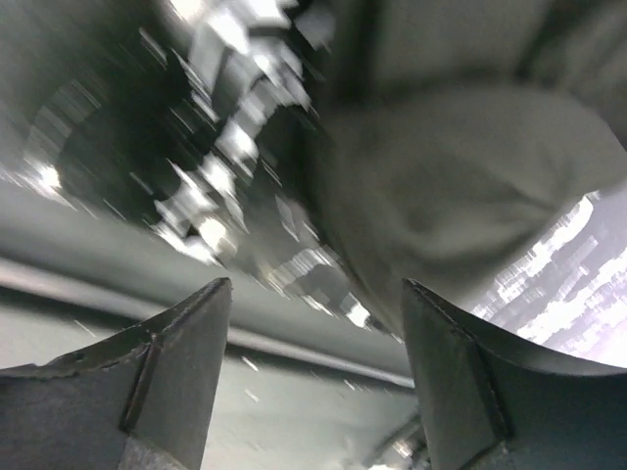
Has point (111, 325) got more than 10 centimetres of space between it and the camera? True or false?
True.
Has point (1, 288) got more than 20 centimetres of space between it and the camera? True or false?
False.
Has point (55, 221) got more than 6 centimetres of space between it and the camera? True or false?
True.
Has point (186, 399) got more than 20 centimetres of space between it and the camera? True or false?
False.
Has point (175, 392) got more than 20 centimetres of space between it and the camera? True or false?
False.
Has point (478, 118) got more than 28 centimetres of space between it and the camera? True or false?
False.
